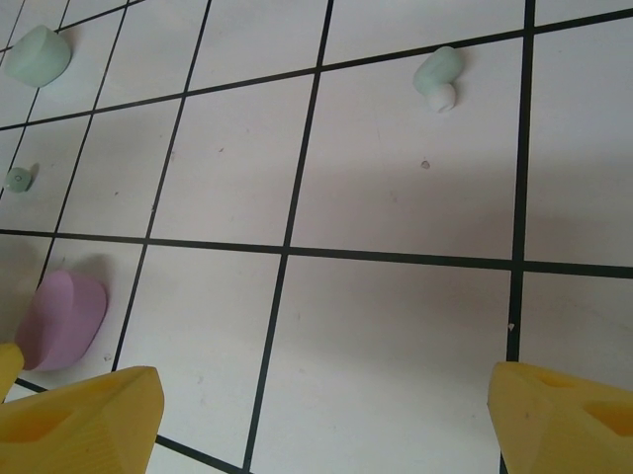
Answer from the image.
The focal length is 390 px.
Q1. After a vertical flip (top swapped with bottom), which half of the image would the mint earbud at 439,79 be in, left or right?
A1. right

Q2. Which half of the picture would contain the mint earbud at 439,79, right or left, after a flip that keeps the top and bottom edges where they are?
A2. left

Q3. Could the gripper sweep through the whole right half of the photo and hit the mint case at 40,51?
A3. no

